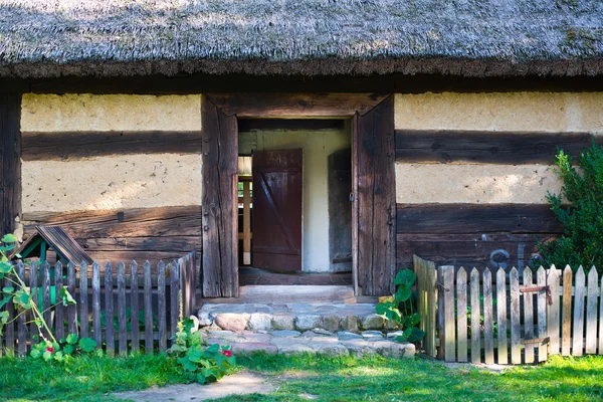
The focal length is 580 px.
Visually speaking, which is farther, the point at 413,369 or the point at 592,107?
the point at 592,107

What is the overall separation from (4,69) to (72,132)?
0.88m

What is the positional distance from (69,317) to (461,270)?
3.42m

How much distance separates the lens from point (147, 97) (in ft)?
19.9

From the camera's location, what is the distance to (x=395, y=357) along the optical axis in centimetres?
505

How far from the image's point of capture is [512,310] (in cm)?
498

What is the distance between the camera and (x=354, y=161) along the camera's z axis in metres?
6.18

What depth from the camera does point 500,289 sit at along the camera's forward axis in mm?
5012

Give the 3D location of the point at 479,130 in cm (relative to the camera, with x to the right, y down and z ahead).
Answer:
(188, -75, 611)

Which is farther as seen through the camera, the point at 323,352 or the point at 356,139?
the point at 356,139

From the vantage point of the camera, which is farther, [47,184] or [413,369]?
[47,184]

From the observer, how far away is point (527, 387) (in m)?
4.24

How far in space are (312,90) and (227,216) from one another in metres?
1.59

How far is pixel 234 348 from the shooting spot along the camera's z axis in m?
4.99

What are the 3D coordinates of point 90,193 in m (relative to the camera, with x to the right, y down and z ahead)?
(-2.19, -0.08, 6.04)

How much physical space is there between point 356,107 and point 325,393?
10.2 feet

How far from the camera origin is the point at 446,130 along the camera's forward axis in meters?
6.10

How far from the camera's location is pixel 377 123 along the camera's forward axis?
6105 mm

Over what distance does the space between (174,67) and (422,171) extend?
8.90 ft

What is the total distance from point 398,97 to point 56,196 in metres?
3.71

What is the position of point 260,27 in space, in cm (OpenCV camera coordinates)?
(-39, -167, 560)
